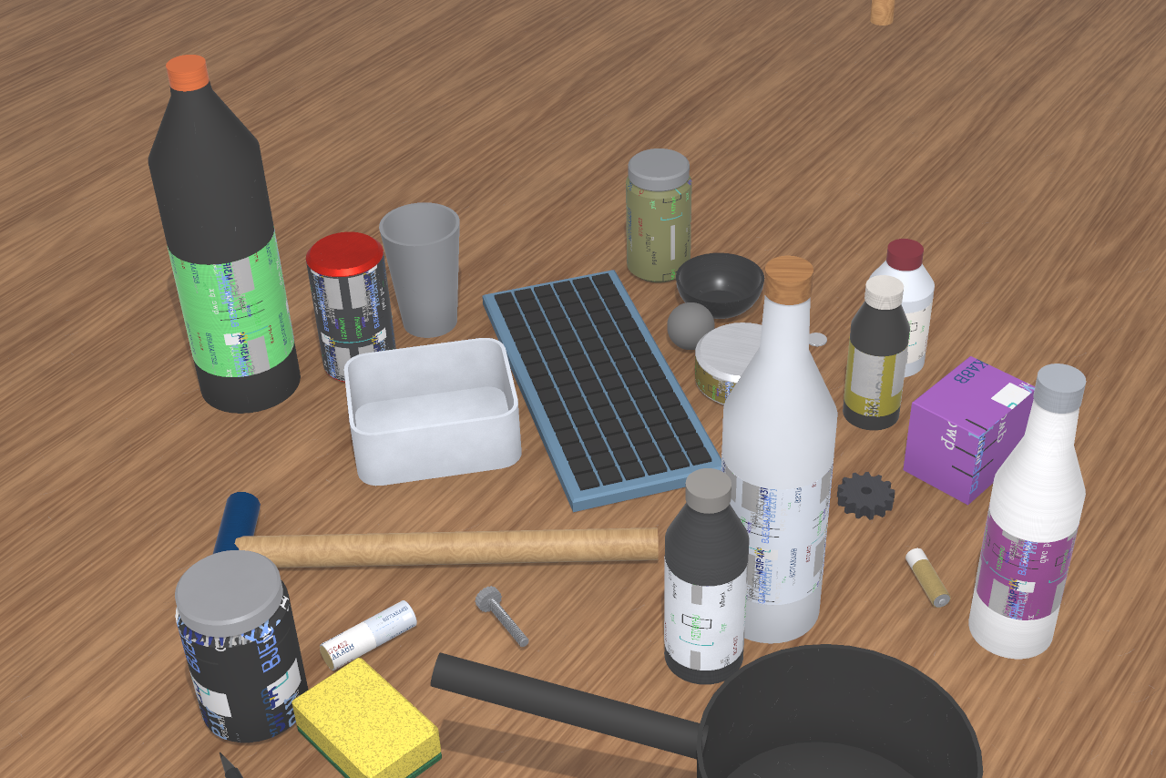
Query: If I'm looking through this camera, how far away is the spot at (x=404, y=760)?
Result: 3.4 feet
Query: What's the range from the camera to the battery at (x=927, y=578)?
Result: 3.8 feet
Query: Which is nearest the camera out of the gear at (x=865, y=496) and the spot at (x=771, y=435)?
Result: The spot at (x=771, y=435)
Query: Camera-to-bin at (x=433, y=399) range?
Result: 4.5 feet
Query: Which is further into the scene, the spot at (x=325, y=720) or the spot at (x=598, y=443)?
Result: The spot at (x=598, y=443)
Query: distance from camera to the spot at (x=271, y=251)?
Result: 4.3 feet
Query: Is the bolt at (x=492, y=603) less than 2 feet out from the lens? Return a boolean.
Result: False
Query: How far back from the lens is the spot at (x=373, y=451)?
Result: 4.1 feet
